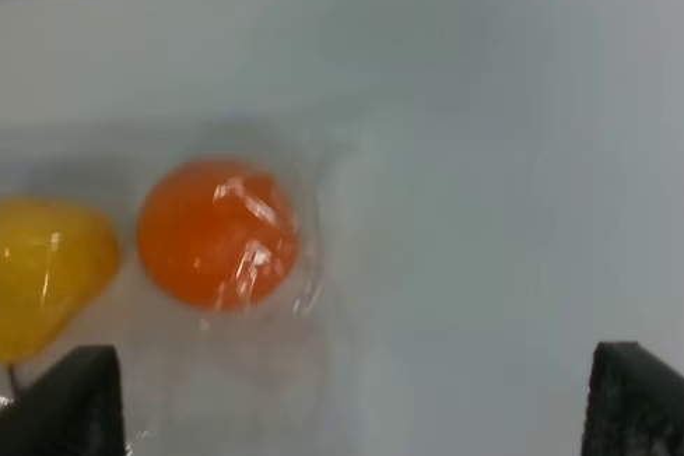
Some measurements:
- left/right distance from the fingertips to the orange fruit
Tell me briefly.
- Roughly 53 millimetres left.
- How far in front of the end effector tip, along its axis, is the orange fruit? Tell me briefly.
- 254 millimetres from the fingertips.
